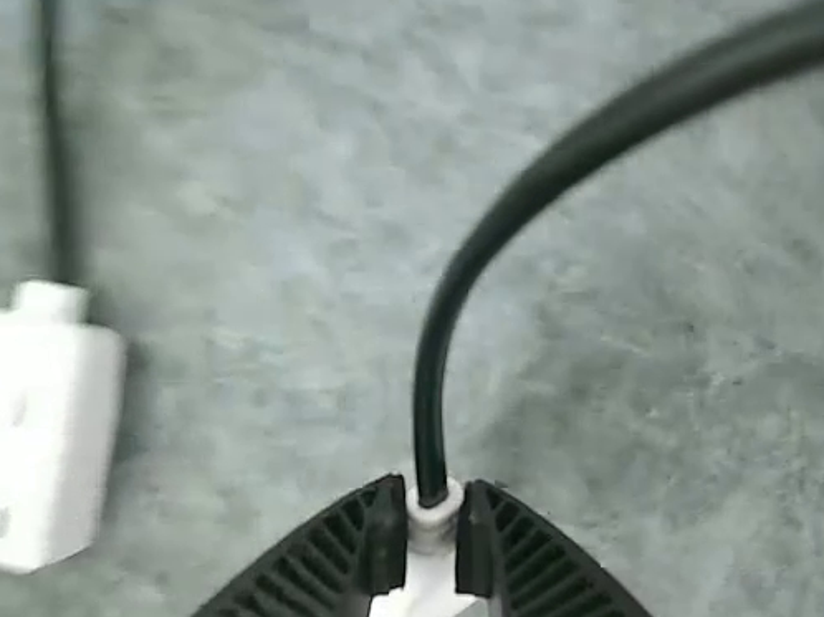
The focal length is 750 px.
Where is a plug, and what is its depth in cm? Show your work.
Position in the image: (28, 374)
Endpoints: (32, 282), (32, 569)
Apparent size = 569 - 282 = 287 px
True size ≈ 6.2 cm
Depth = focal length · true size / apparent size = 750 · 6.2 / 287 = 16.2 cm
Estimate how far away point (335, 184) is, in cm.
16.6
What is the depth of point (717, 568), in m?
0.17
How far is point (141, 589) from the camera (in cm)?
18.2
